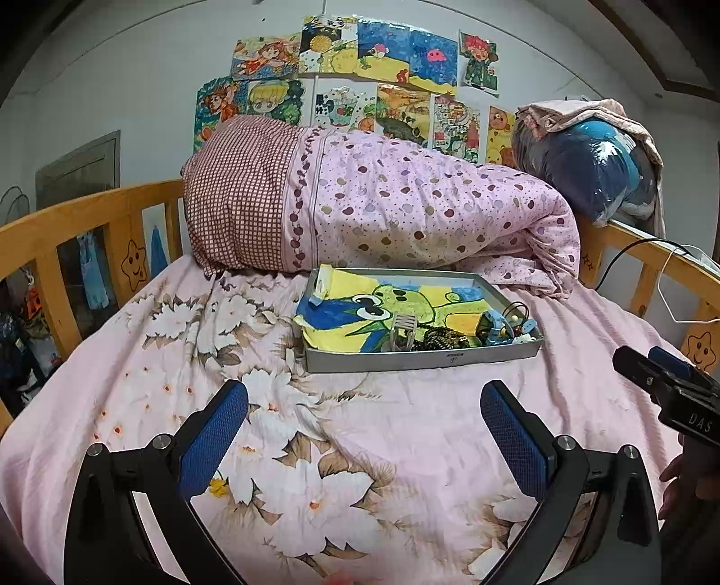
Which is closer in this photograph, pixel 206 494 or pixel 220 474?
pixel 206 494

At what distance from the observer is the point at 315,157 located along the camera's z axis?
510 millimetres

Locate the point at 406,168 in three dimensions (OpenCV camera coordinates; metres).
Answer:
(0.093, -0.278, 0.519)

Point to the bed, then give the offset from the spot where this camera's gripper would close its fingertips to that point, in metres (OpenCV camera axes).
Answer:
(404, 450), offset (0.039, 0.098, 0.092)

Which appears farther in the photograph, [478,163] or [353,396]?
[478,163]

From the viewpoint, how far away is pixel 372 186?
1.627 ft

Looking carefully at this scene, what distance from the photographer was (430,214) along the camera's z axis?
48.1 centimetres

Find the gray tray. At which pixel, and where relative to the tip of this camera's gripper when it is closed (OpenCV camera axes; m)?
(423,358), offset (0.075, 0.032, 0.192)

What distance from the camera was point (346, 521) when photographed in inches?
6.17

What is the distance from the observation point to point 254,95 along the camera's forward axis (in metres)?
0.87

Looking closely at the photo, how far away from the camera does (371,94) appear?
3.132ft

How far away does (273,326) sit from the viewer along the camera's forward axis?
0.38 metres

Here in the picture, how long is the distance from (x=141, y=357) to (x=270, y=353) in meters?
0.18

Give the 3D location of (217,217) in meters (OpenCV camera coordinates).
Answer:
(-0.279, -0.166, 0.464)

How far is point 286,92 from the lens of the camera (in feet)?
2.92

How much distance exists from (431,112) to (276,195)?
998mm

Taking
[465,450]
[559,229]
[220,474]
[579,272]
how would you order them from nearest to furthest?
[220,474]
[465,450]
[559,229]
[579,272]

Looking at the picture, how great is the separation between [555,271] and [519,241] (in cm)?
11.5

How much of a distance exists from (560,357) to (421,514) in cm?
32.4
